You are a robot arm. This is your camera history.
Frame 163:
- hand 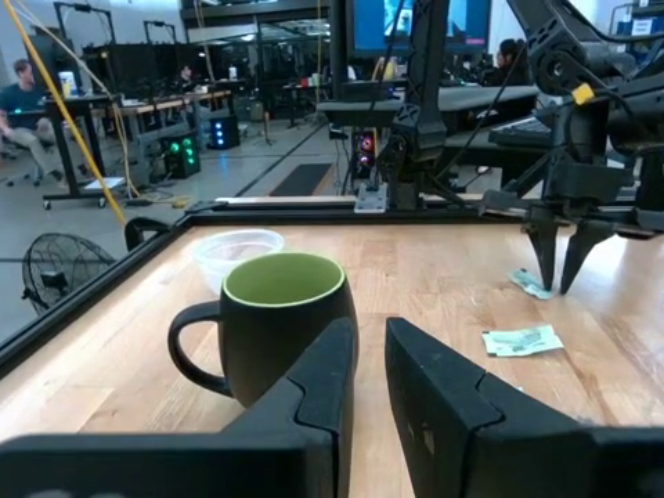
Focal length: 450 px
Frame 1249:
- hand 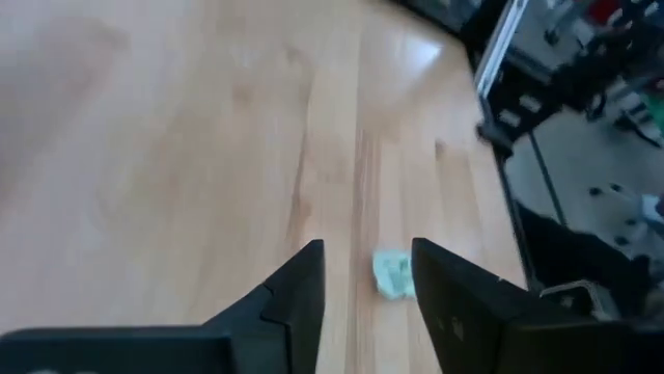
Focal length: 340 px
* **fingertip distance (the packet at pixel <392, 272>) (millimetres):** 138
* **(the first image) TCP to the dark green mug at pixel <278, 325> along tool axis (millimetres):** 145
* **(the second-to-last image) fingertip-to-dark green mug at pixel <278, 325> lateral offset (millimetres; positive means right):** -38
